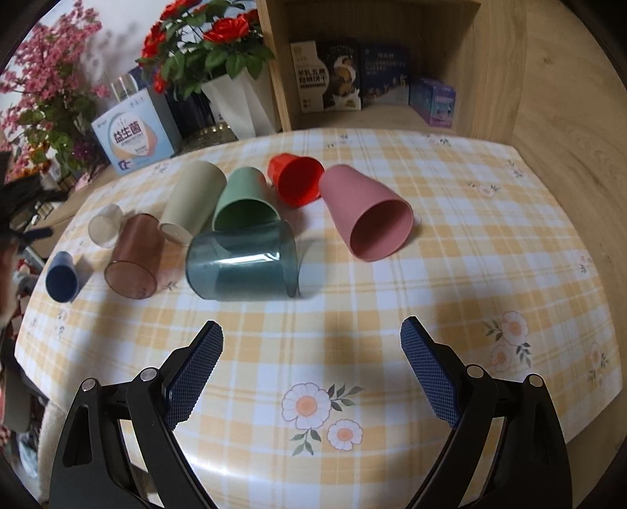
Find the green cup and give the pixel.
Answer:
(245,204)

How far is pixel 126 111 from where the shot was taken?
439mm

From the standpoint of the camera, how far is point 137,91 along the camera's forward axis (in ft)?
1.564

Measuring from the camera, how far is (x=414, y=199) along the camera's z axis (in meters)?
0.295

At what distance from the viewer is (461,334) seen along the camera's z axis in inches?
7.15

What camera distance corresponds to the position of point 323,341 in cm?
20.0

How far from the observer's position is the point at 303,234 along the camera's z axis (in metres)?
0.278

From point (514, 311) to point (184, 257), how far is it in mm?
392

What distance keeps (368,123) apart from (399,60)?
0.902 ft

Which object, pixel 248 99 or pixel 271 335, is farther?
pixel 248 99

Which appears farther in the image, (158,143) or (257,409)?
(158,143)

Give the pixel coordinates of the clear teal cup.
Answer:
(243, 266)

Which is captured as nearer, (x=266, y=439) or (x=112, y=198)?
(x=266, y=439)

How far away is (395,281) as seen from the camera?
226mm

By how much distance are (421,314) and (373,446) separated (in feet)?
0.404

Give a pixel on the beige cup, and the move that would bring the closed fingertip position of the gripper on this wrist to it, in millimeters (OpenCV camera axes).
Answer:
(192, 202), offset (-146, -109, 141)

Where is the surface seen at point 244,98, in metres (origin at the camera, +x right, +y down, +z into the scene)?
(-0.133, -0.332, 0.404)

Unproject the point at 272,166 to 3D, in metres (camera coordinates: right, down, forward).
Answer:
(-0.048, -0.121, 0.296)

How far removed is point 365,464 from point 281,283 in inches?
6.35

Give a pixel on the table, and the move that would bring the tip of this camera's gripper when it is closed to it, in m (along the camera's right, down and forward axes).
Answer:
(470,251), offset (0.184, -0.047, 0.105)

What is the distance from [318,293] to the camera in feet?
0.751
